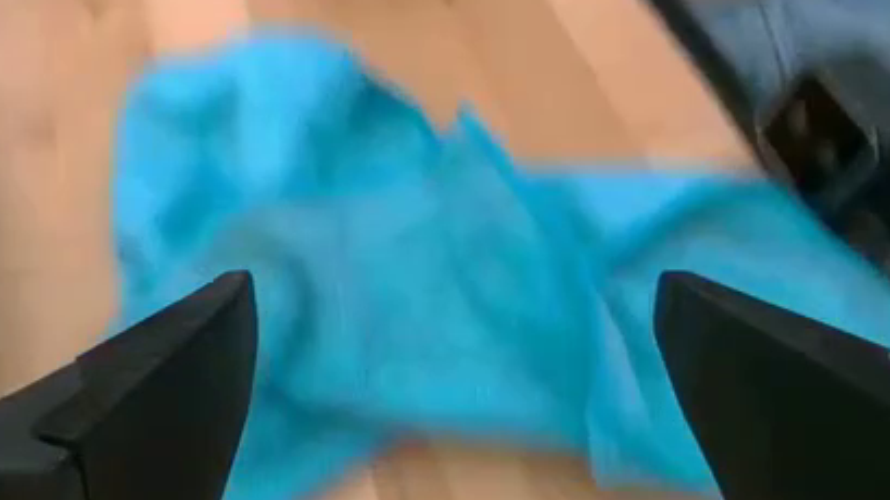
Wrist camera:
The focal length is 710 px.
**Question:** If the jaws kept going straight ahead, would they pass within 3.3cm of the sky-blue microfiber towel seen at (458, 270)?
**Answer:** No

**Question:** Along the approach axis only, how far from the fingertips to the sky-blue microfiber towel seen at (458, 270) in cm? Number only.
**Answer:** 11.8

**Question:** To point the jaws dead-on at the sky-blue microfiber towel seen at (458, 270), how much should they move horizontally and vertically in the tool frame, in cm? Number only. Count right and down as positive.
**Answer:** 1.1, 5.0

